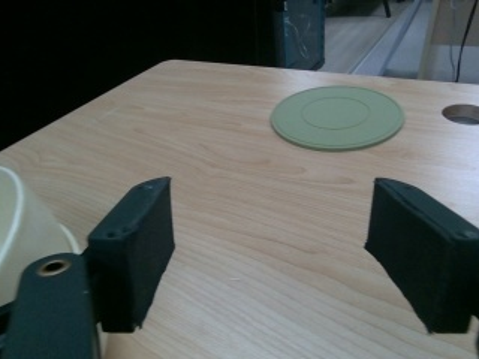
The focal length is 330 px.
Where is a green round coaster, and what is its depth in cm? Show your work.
Position in the image: (334, 117)
Endpoints: (271, 118), (403, 118)
Span in the image = 403 - 271 = 132 px
Actual span ≈ 15.6 cm
Depth = focal length · actual span / span in the image = 330 · 15.6 / 132 = 39.0 cm
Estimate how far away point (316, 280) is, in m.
0.236
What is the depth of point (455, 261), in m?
0.066
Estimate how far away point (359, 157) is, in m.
0.338
